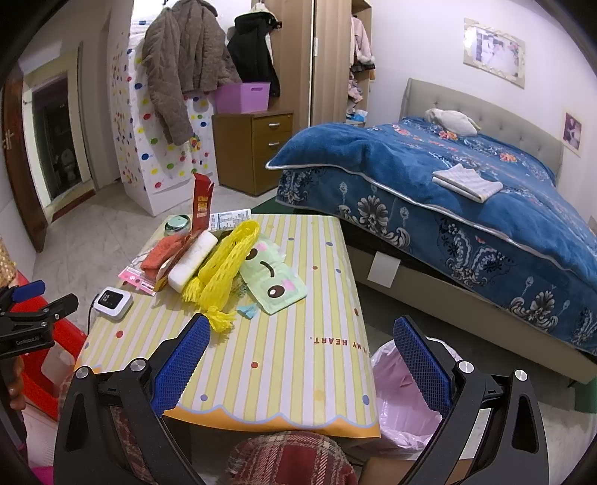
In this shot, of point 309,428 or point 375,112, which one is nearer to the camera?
point 309,428

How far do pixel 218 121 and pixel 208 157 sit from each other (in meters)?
0.29

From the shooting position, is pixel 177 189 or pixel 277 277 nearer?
pixel 277 277

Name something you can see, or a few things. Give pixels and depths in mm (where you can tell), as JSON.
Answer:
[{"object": "yellow striped table", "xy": [299, 354], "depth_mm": 290}, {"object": "pink-lined trash bin", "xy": [396, 381]}, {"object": "green face-print pouch", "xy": [272, 280], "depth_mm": 392}, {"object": "white foam block", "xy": [192, 261], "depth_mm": 327}, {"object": "blue-covered bed", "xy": [460, 212], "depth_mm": 442}, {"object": "yellow foam net", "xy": [220, 269]}]

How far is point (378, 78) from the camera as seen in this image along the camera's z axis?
6.218ft

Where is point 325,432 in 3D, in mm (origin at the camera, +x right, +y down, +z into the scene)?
(28, 209, 208)

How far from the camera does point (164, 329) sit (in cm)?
30.0

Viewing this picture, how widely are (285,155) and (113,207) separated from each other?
196.1 centimetres

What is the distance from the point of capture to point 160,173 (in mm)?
1293

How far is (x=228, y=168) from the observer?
1.61 m

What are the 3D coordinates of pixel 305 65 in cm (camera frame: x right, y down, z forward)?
(2.6, -130.7, 120.2)

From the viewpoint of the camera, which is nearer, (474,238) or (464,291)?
(474,238)

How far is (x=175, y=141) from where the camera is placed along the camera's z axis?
1149 millimetres

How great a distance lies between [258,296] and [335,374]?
0.573 ft

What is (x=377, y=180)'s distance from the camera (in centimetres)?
52.7

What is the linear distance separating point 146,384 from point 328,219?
1.828ft

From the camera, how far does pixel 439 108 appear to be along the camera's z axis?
5.286 ft

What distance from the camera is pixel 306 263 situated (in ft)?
1.43
